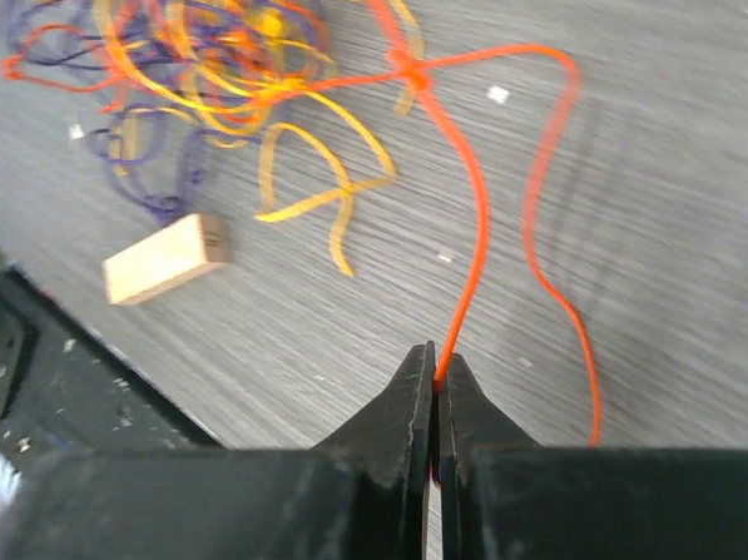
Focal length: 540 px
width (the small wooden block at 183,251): 2.8 cm.
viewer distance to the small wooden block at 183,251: 25.6 cm.
